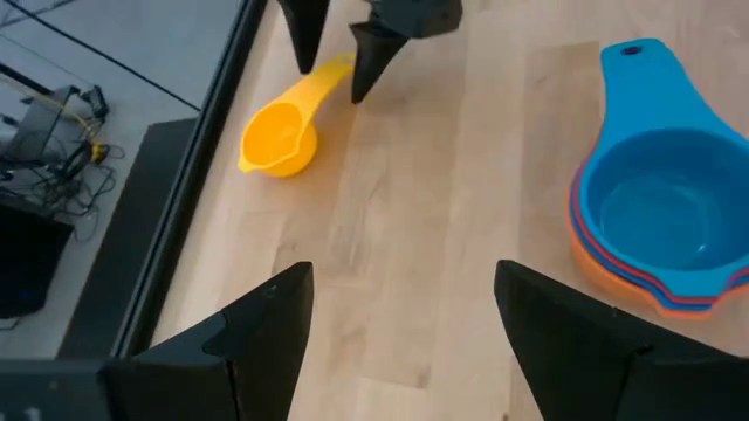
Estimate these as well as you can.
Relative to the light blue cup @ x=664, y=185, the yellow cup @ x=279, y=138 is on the left in the image.
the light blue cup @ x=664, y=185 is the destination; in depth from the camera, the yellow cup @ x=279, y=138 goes closer
